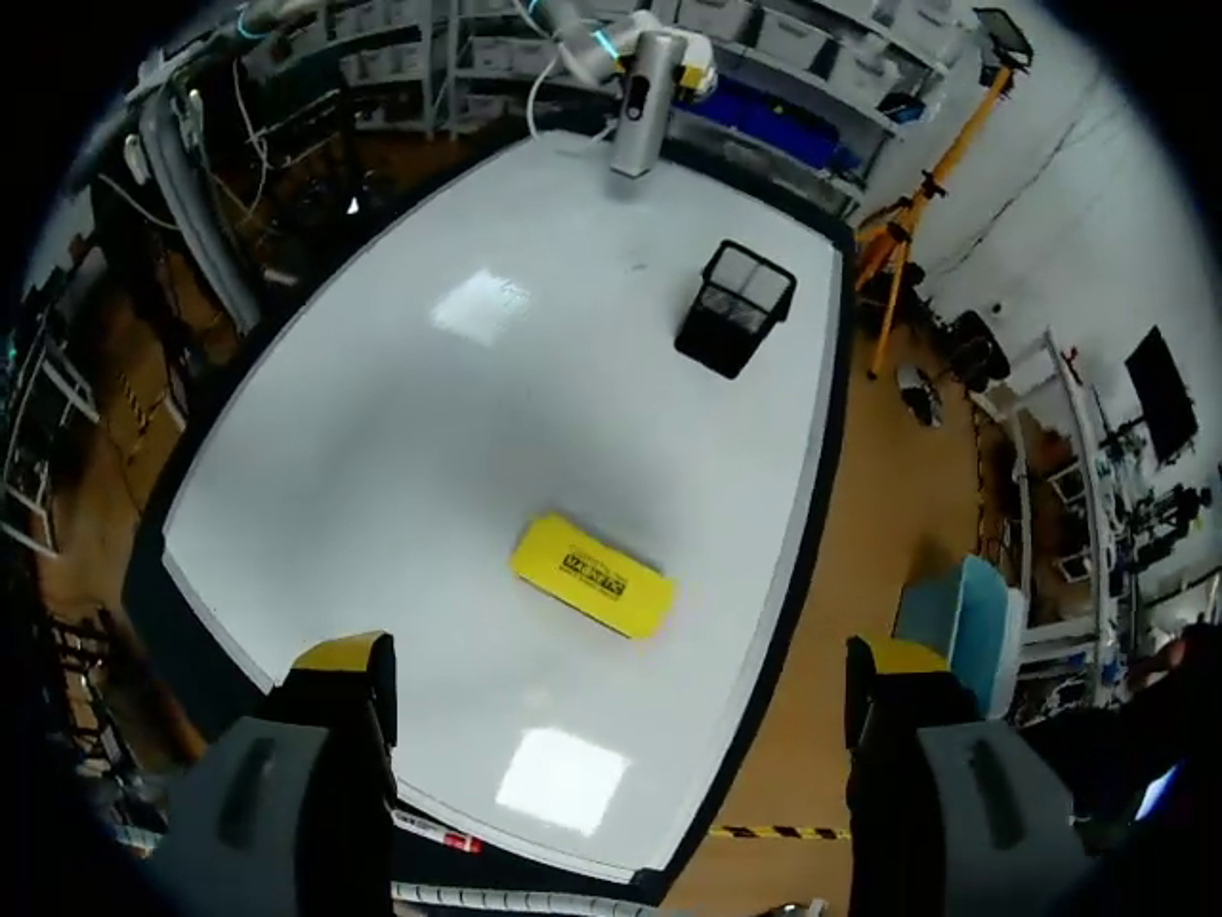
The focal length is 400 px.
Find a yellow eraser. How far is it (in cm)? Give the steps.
Position in the image: (558, 558)
Endpoints: (524, 538), (663, 617)
Apparent size = sqrt((663 - 524)**2 + (617 - 538)**2) = 160 px
True size ~ 11.1 cm
Depth = focal length * true size / apparent size = 400 * 11.1 / 160 = 27.8 cm
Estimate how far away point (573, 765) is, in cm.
23.5
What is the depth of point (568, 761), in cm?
23.6
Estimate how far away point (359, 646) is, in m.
0.07
